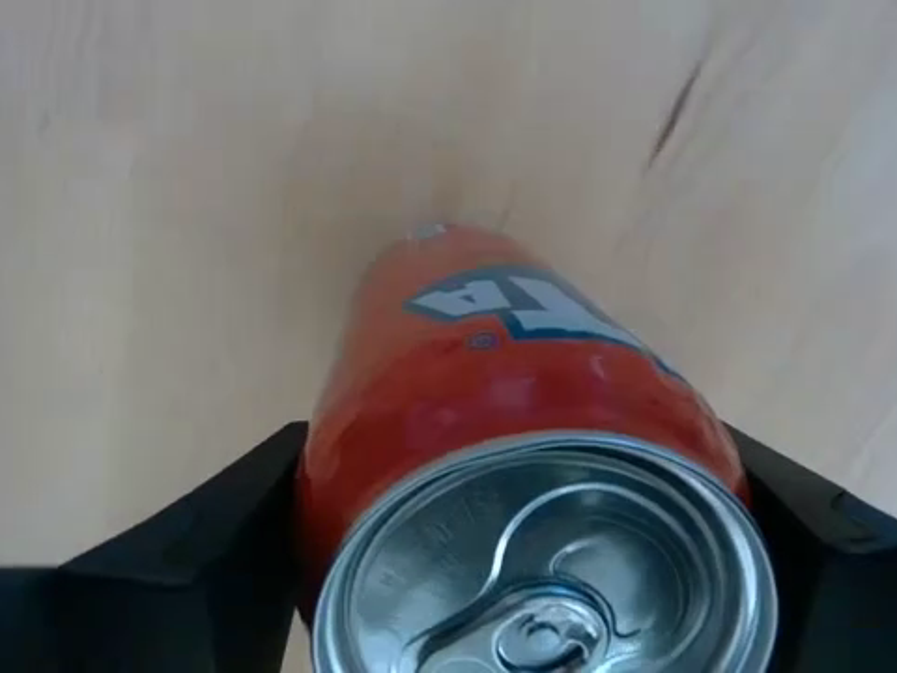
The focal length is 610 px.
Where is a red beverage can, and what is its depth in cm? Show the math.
Pixel: (527, 533)
Edges: (305, 449), (732, 446)
Apparent size = √((732 - 305)² + (449 - 446)²) = 427 px
Real size ≈ 5.4 cm
Depth = focal length × real size / apparent size = 610 × 5.4 / 427 = 7.7 cm
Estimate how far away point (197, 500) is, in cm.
7.4
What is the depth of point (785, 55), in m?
0.157
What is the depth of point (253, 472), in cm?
8.2
